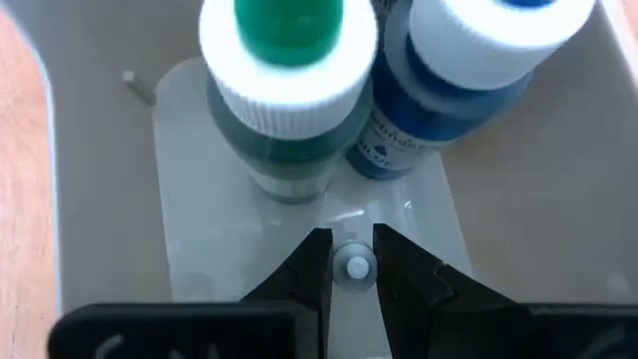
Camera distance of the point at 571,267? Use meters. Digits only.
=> 0.091
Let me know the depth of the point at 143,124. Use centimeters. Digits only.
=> 13.1
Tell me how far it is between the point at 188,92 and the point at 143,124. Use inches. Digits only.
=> 1.0
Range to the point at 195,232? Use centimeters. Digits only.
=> 13.3
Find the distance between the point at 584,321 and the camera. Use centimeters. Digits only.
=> 3.4
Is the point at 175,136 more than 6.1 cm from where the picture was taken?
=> yes
